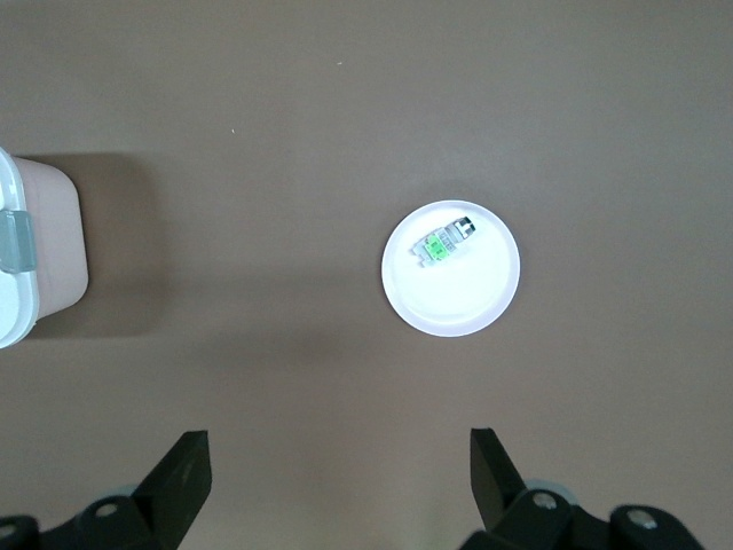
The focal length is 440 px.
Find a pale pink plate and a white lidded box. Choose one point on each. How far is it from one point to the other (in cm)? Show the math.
Pale pink plate: pixel (458, 298), depth ≈ 61.1 cm
White lidded box: pixel (34, 246), depth ≈ 48.2 cm
Offset in the image plane ≈ 49.4 cm
Depth offset = 61.1 − 48.2 = 12.9 cm
Straight-line distance = √(offset in the image plane² + depth offset²) = √(49.4² + 12.9²) = 51.1 cm
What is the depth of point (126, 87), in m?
0.587
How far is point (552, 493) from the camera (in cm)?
10.5
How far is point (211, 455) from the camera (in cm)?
65.8
